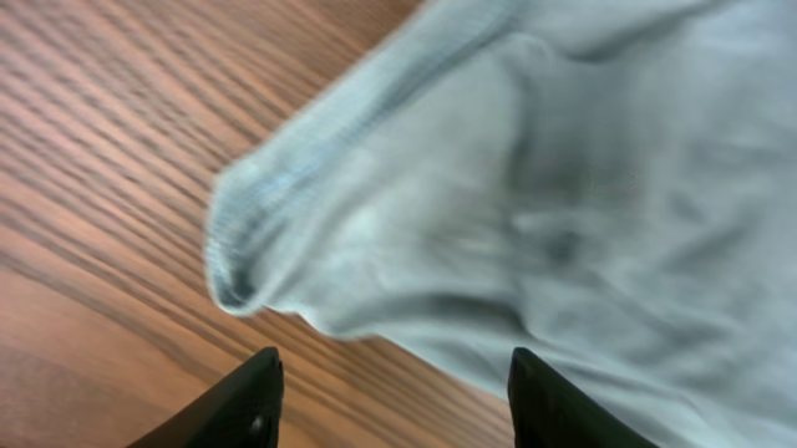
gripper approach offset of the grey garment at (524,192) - 5.2 centimeters
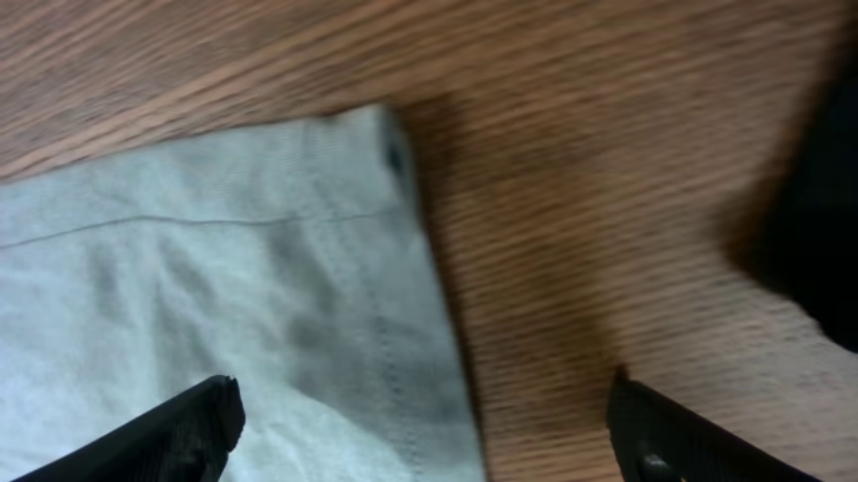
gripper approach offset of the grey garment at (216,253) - 2.0 centimeters
